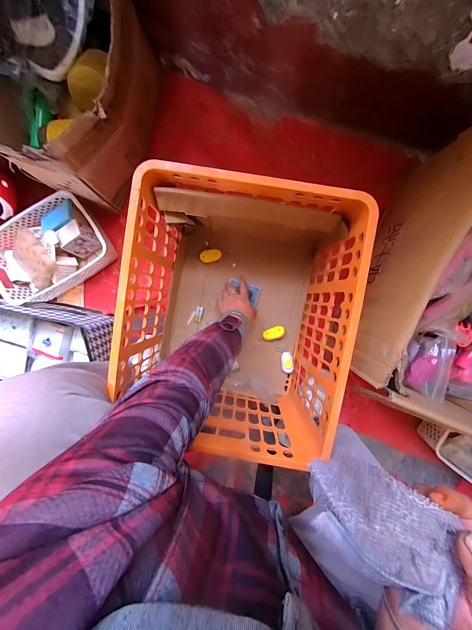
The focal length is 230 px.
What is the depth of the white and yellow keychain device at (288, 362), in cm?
64.7
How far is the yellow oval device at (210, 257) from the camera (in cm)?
63.4
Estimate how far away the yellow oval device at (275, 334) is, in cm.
64.6
